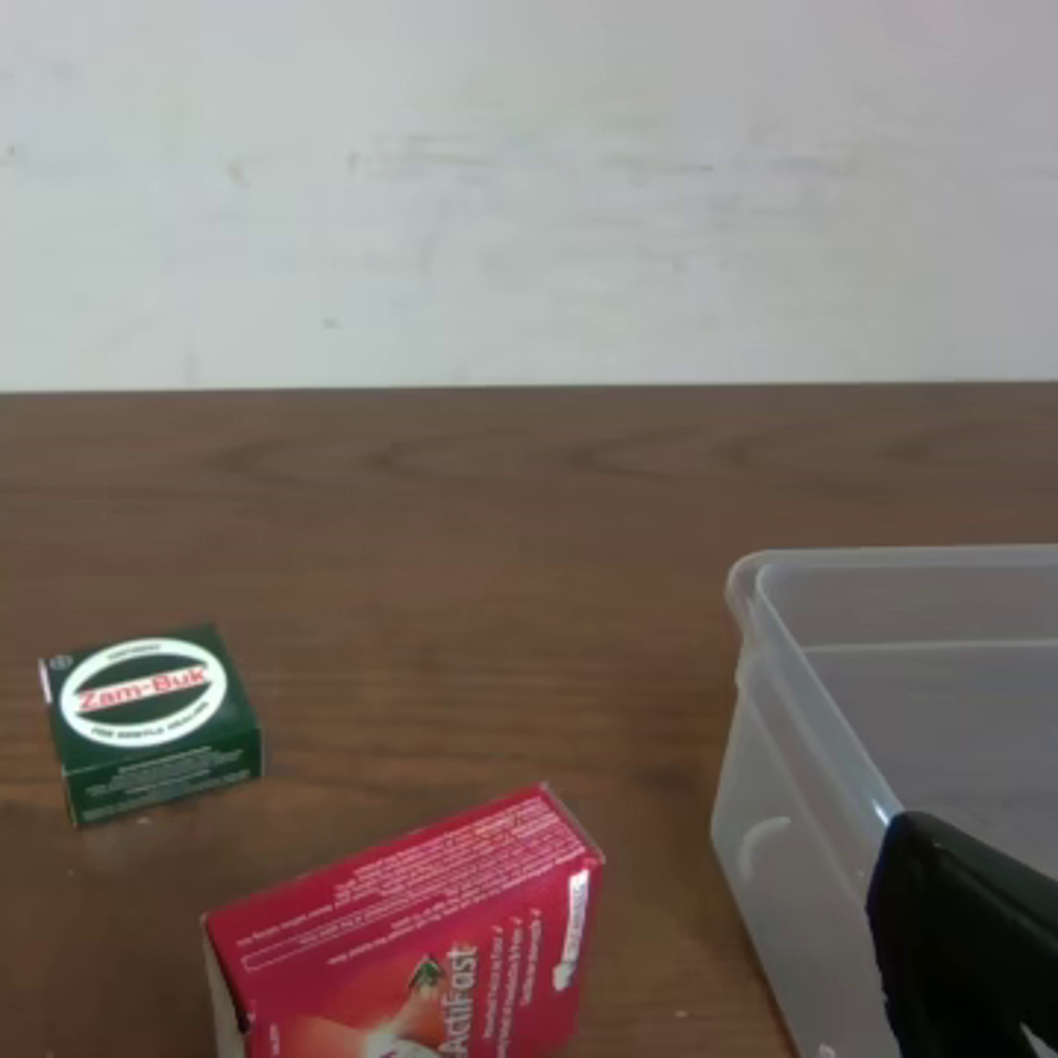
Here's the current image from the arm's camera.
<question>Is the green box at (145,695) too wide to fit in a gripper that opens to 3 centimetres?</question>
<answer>Yes</answer>
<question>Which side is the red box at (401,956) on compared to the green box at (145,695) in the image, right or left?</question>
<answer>Right</answer>
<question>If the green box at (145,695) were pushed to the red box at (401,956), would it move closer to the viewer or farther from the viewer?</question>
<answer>Closer</answer>
